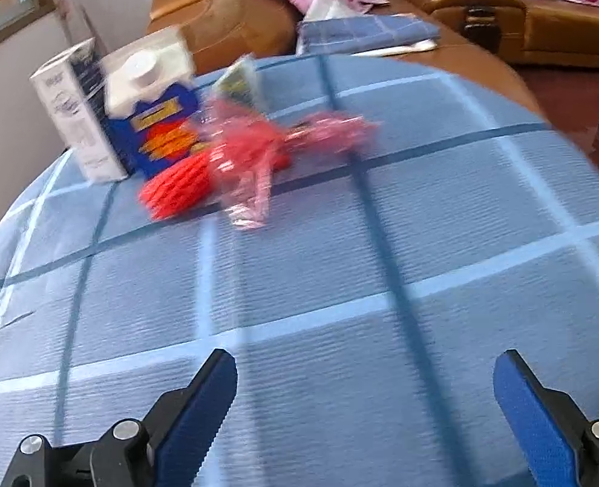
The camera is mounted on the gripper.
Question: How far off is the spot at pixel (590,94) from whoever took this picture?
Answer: Roughly 129.7 cm

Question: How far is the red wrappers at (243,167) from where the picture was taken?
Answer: Roughly 23.6 cm

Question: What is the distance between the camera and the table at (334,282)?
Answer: Roughly 19.3 cm

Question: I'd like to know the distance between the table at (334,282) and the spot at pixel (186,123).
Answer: Roughly 18.7 cm

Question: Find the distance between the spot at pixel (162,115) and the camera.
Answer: Roughly 27.3 cm

